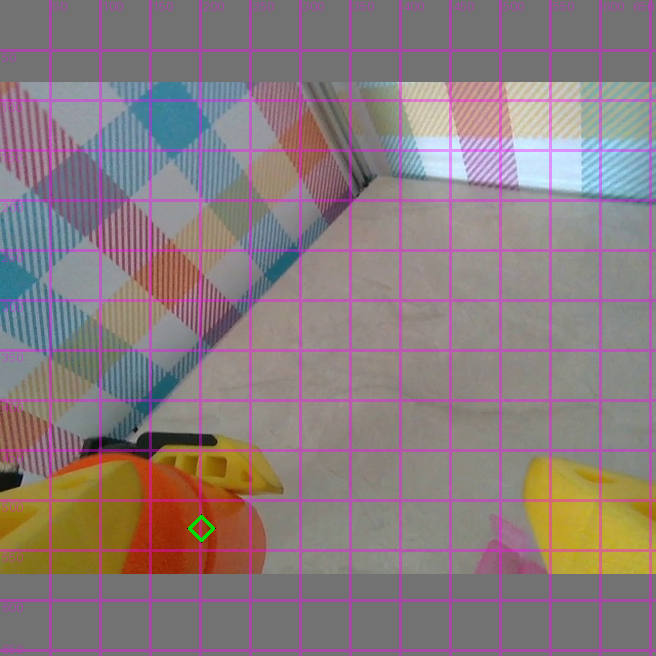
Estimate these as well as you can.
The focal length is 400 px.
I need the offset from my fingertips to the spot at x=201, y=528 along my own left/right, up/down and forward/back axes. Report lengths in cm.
3.6 centimetres left / 2.9 centimetres down / 0.9 centimetres forward
